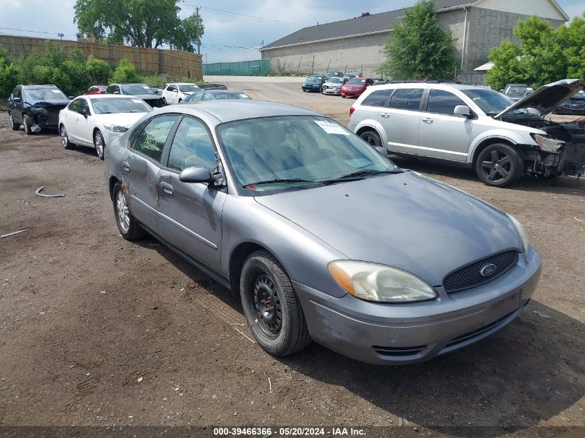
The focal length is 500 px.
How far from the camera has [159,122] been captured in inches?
193

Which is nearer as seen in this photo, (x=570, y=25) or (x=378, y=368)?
(x=378, y=368)

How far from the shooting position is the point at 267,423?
2.81 m

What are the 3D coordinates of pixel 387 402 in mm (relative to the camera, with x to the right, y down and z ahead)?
(562, 1091, 2955)

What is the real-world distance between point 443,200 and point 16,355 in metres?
3.26

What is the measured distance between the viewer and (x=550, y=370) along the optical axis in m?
3.25

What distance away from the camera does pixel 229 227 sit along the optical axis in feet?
11.6

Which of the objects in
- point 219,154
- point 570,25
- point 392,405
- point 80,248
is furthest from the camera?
point 570,25

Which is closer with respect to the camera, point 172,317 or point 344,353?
point 344,353

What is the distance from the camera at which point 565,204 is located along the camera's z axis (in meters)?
7.56

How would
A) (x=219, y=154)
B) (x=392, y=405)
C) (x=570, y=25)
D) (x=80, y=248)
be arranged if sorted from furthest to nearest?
1. (x=570, y=25)
2. (x=80, y=248)
3. (x=219, y=154)
4. (x=392, y=405)

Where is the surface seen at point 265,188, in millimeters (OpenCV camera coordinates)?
(-199, -222, 3617)

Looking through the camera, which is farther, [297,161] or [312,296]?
[297,161]

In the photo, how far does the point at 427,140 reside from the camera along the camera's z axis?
371 inches

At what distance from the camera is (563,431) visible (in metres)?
2.70

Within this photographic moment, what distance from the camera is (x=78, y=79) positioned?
1271 inches

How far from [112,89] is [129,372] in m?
20.6

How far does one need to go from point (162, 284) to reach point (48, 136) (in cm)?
1423

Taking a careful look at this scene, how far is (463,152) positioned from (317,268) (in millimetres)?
6930

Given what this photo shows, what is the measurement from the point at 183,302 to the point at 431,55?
41779 mm

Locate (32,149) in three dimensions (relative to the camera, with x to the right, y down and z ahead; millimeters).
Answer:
(-7148, -1909, 13700)

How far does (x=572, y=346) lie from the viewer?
3536mm

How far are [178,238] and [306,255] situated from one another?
1.72 metres
